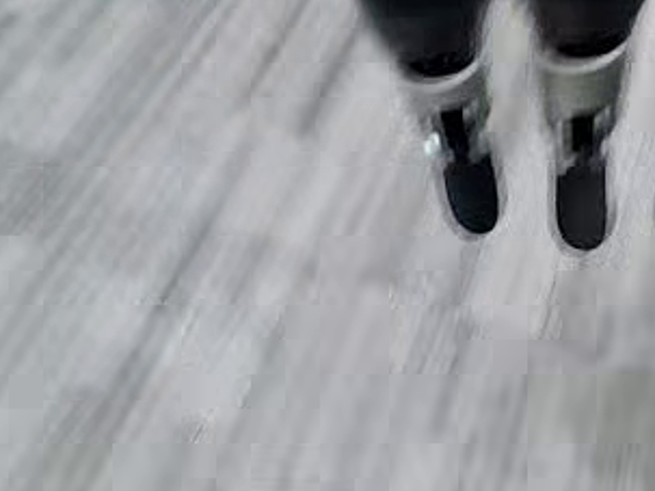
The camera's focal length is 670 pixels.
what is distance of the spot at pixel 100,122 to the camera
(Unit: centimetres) ~76.9 cm
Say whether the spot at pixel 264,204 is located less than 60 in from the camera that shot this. Yes
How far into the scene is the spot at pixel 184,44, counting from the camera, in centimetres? ~82.4 cm
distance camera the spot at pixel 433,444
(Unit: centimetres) ~62.0 cm
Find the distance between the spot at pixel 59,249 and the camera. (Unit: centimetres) ~69.2 cm
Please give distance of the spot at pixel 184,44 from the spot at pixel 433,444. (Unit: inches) ~20.4 in
